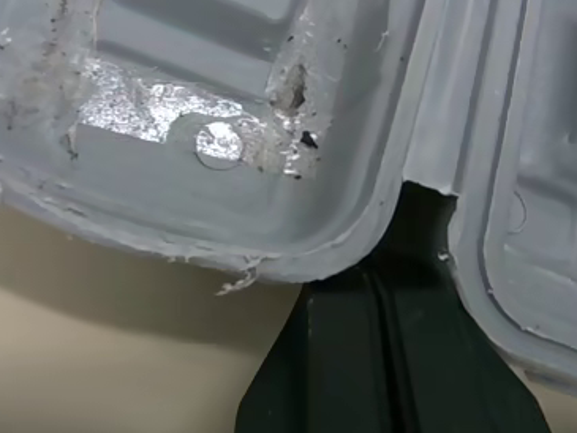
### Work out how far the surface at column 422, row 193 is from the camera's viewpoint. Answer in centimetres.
8.6 centimetres

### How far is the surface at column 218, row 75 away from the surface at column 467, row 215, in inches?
1.7 inches

